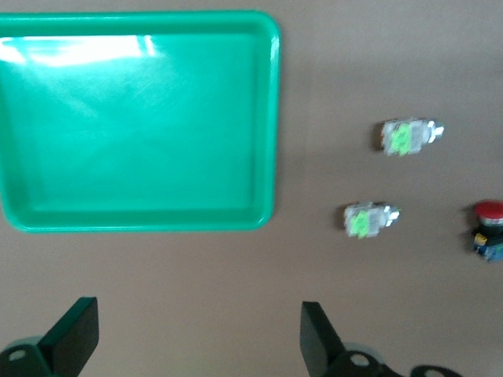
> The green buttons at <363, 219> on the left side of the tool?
No.
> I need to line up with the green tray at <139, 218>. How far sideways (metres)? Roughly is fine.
Left: 0.10 m.
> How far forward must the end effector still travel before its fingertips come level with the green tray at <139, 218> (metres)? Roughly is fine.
Approximately 0.28 m.
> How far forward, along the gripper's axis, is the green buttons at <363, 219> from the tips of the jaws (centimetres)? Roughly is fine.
Approximately 28 cm.
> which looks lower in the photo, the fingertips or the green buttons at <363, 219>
The fingertips.
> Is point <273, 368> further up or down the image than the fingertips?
Down.
